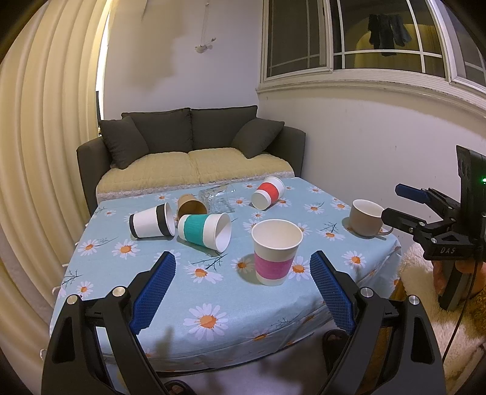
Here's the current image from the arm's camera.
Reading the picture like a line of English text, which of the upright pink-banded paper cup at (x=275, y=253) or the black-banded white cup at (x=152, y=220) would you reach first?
the black-banded white cup
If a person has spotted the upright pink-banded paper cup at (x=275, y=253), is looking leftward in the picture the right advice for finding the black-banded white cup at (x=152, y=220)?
yes
